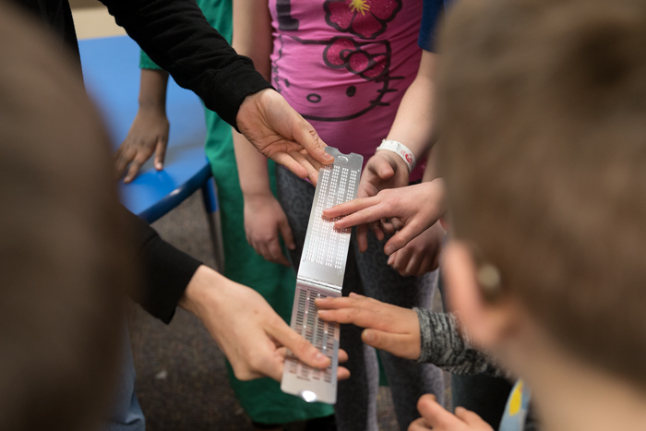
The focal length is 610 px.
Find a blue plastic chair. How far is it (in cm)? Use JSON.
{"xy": [182, 143], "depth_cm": 89.4}
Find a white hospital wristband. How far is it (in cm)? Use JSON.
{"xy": [400, 152], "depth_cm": 67.6}
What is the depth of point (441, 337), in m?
0.616
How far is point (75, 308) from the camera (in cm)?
26.6
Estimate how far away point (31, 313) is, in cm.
25.9
